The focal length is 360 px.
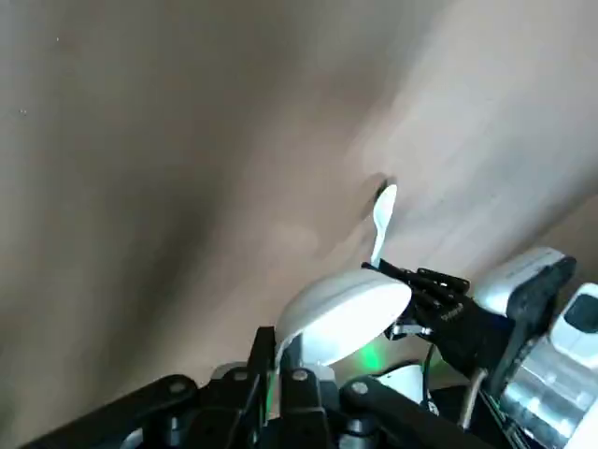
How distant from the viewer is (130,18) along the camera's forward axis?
22.2 centimetres

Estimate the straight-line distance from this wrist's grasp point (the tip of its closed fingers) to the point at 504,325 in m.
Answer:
0.190

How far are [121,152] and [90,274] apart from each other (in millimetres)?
150

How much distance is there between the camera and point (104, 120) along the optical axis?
0.260 metres

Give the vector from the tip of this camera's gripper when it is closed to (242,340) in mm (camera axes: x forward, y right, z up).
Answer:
(404, -82, -120)

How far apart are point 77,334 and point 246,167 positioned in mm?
293

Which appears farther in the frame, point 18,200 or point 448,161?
point 448,161

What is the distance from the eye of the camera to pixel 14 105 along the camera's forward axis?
0.235m

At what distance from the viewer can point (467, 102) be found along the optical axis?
0.361 m

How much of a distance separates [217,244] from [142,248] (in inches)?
2.93

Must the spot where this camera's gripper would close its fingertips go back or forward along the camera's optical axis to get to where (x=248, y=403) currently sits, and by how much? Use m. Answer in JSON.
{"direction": "back", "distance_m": 0.056}

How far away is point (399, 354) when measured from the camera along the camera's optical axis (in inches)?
33.99

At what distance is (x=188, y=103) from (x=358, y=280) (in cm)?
20.5

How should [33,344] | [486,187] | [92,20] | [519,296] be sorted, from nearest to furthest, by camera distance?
[92,20], [519,296], [33,344], [486,187]

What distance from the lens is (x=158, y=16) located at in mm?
226

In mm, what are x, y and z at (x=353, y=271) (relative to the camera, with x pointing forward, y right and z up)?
(147, 21, -17)

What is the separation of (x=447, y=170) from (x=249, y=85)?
263 mm

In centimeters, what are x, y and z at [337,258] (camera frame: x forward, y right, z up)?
(48.4, 4.9, -3.9)

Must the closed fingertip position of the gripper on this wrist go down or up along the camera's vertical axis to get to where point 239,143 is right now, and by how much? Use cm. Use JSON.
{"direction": "up", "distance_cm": 12.4}

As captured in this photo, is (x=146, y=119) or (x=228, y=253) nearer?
(x=146, y=119)

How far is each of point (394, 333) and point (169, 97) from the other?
0.275m

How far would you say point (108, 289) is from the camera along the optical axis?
386mm

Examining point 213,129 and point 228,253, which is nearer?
point 213,129

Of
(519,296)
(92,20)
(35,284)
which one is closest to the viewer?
(92,20)

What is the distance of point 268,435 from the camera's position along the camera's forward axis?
0.380 feet

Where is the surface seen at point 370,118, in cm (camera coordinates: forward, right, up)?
(33.6, 6.5, 10.3)

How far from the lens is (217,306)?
47.2 centimetres
